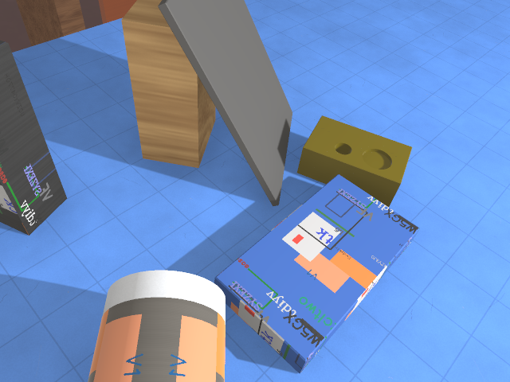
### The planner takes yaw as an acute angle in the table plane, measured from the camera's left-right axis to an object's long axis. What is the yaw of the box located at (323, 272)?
About 47°.

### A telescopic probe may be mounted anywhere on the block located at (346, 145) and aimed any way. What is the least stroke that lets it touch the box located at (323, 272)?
About 0.5 centimeters.

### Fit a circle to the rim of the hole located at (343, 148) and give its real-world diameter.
About 1.4 centimeters.

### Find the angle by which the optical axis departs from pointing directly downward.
About 42°.

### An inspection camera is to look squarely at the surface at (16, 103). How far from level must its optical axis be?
About 0°.

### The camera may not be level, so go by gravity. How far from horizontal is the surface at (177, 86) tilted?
About 90°.

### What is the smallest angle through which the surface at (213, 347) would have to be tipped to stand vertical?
About 35°.

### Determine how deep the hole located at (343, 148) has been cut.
About 0.9 centimeters.

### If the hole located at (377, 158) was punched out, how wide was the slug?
About 2.4 centimeters.

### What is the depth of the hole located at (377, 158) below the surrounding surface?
About 0.3 centimeters.

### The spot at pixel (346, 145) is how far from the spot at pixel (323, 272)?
About 12.1 centimeters.

